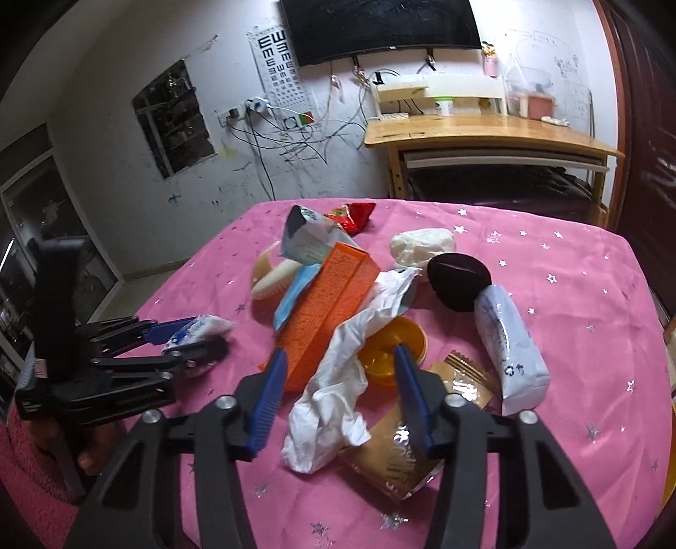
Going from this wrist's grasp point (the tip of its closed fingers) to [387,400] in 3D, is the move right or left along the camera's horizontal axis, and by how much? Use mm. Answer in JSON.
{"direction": "right", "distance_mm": 27}

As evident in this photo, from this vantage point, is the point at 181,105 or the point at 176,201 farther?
the point at 176,201

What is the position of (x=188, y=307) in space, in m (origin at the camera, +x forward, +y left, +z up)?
(0.282, 0.188, -0.026)

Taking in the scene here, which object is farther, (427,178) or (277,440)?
(427,178)

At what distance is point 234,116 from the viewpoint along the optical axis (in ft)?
4.082

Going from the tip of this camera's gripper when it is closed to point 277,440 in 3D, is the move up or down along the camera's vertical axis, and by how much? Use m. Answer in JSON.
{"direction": "down", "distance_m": 0.057}

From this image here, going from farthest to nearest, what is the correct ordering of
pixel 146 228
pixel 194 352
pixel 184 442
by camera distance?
pixel 146 228 > pixel 194 352 > pixel 184 442

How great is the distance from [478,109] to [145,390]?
168.0cm

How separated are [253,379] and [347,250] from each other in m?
0.091

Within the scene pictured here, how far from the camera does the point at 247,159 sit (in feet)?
4.763

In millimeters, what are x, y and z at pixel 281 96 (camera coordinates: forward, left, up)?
(1167, 338, 1092)

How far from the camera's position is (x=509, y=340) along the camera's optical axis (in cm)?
11.6

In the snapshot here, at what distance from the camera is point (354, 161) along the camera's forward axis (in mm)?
1402

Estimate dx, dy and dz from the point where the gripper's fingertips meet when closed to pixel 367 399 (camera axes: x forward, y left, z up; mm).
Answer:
(18, -16, -32)

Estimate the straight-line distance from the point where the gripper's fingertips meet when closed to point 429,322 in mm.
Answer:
81

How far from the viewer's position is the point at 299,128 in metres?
1.300

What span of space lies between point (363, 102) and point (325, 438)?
1.513 m

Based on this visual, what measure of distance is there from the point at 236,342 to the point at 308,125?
1457mm

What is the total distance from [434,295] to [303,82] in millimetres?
1487

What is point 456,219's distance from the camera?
254mm

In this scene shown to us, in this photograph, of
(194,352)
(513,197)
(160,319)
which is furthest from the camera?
(513,197)

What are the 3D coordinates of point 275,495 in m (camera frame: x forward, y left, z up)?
(0.106, 0.036, -0.117)

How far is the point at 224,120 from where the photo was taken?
1.271 m

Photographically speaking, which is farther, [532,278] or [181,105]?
[181,105]

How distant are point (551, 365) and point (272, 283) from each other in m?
0.219

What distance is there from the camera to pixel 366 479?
0.107 m

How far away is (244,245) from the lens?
13.54 inches
